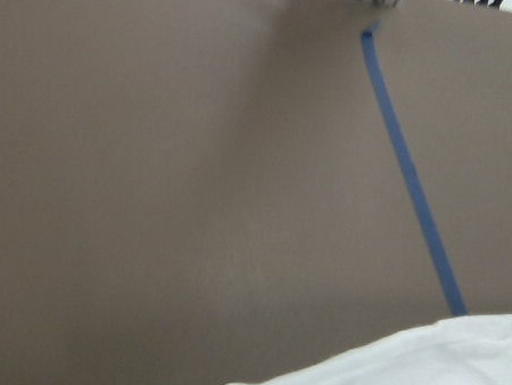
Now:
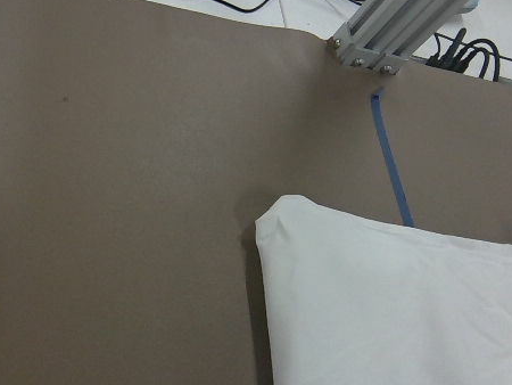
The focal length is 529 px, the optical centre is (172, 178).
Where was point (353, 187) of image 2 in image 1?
[335, 151]
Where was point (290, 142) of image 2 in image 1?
[242, 94]
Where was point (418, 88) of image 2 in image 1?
[428, 23]
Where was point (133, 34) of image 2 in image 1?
out of view
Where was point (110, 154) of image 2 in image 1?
out of view
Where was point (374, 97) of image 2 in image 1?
[366, 35]
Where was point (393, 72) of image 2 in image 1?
[391, 2]
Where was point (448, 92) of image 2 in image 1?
[471, 28]
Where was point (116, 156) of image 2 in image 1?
out of view
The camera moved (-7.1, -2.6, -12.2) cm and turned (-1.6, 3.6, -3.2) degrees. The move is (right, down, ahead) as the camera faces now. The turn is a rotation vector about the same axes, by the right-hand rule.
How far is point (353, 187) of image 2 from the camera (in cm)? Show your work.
Match in image 1: (335, 151)
Lens distortion: small
Without the rotation = (335, 151) rotated by (1.6, -3.6, 3.2) degrees = (301, 145)
Disparity in x = 301 − 353 = -52 px
Pixels from centre = 301 − 172 = 129 px
Depth = (focal length × move right − pixels from centre × move ahead) / disparity = (529 × (-7.1) − 129 × (-12.2)) / (-52) = (-3755.9 − (-1573.8)) / (-52) = -2182.1 / (-52) = 42.0 cm
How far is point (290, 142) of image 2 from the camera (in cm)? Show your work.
Match in image 1: (242, 94)
Lens distortion: small
Without the rotation = (242, 94) rotated by (1.6, -3.6, 3.2) degrees = (214, 83)
Disparity in x = 214 − 290 = -76 px
Pixels from centre = 214 − 172 = 42 px
Depth = (focal length × move right − pixels from centre × move ahead) / disparity = (529 × (-7.1) − 42 × (-12.2)) / (-76) = (-3755.9 − (-512.4)) / (-76) = -3243.5 / (-76) = 42.7 cm
